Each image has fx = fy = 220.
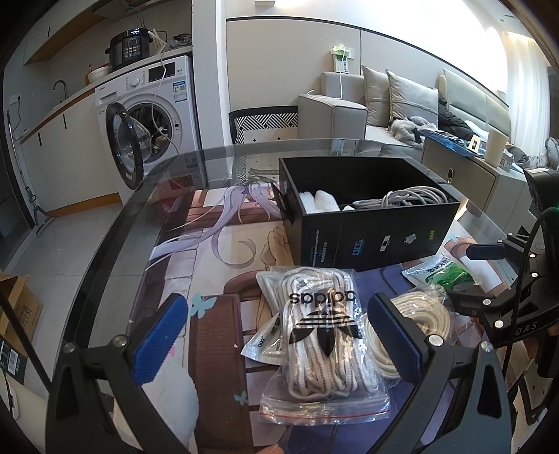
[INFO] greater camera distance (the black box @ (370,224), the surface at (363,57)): The surface at (363,57)
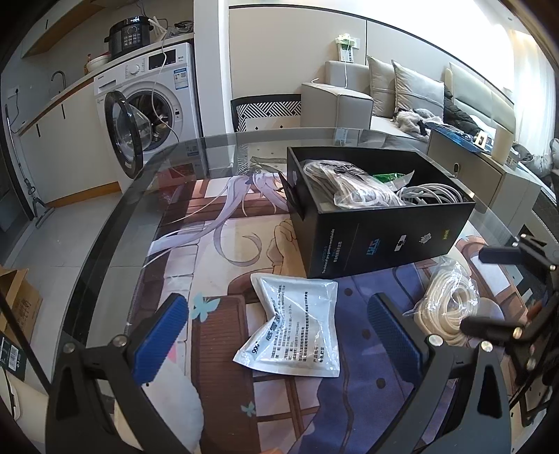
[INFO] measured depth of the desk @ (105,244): 0.220 m
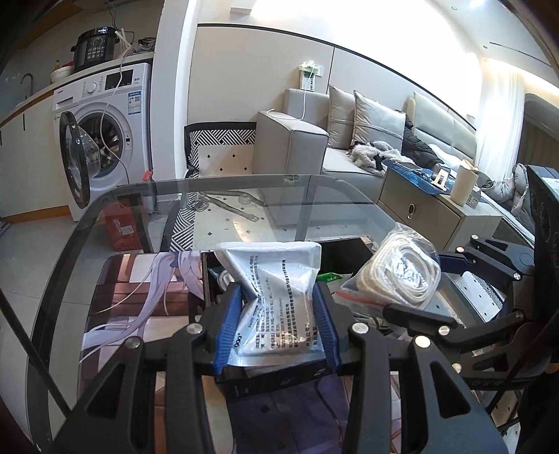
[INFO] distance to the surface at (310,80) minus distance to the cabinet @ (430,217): 0.652 m
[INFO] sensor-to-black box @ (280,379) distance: 0.128 m
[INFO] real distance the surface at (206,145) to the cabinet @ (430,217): 1.480 m
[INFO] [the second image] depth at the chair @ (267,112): 1.460 m
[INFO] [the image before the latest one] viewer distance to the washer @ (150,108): 0.845 m
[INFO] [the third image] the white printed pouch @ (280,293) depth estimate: 0.128 m
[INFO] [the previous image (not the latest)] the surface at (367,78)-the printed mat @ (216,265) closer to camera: The printed mat @ (216,265)
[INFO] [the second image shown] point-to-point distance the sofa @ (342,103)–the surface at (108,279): 0.988 m
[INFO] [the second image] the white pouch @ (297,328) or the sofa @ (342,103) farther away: The sofa
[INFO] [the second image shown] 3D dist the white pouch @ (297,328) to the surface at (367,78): 1.722 m
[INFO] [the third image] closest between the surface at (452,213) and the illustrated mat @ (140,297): The illustrated mat @ (140,297)
